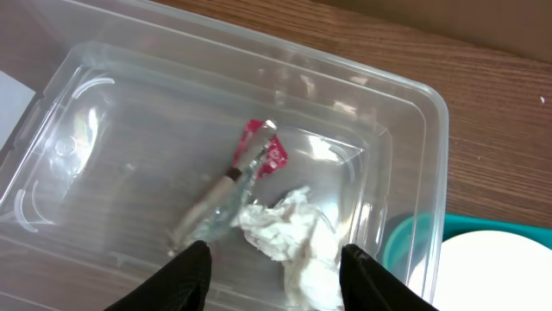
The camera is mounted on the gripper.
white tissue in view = YES
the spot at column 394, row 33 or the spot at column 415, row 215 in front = the spot at column 415, row 215
